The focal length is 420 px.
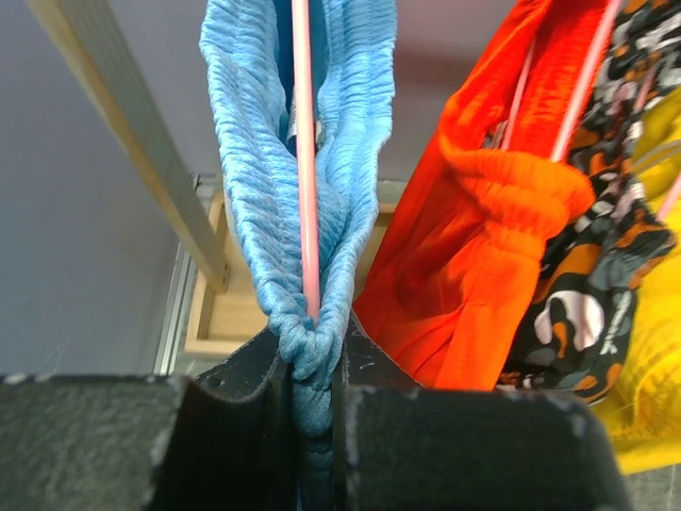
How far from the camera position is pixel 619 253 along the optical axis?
8.54 inches

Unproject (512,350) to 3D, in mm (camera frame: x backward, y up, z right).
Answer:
(-263, -59, 110)

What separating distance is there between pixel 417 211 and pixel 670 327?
0.24 m

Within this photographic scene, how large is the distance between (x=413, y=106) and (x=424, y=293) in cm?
33.6

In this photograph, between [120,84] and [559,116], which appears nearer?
[120,84]

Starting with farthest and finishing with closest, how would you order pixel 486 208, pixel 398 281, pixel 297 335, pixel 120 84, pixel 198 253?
pixel 198 253 > pixel 398 281 > pixel 120 84 > pixel 486 208 > pixel 297 335

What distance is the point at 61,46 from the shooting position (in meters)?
0.23

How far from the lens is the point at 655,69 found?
30.2cm

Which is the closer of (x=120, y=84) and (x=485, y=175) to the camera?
(x=485, y=175)

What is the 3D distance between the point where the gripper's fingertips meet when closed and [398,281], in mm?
286

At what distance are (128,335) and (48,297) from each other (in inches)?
6.76

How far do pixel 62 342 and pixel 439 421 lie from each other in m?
0.45

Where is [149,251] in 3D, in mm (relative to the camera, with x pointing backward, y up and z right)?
(-564, 9, -258)

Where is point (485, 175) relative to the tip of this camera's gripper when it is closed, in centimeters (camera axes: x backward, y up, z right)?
(-6.8, 6.1, 8.3)

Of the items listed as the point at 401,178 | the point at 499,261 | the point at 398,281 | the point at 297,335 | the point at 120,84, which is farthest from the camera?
the point at 401,178

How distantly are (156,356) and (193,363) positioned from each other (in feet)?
0.23

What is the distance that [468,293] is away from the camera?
206 mm

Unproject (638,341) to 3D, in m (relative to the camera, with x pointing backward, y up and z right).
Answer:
(-0.276, -0.056, 0.201)

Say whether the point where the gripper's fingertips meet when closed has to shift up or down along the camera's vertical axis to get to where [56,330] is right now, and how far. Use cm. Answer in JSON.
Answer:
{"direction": "down", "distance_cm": 4.8}

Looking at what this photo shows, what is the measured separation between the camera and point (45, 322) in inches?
14.17

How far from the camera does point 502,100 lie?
33.3cm

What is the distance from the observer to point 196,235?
0.46m

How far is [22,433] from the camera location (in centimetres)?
3.1

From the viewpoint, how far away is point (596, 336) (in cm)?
21.2

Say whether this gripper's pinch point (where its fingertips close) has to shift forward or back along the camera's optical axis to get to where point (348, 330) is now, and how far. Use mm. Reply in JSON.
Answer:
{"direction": "back", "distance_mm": 40}

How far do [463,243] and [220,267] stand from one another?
382mm

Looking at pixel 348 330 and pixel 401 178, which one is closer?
pixel 348 330
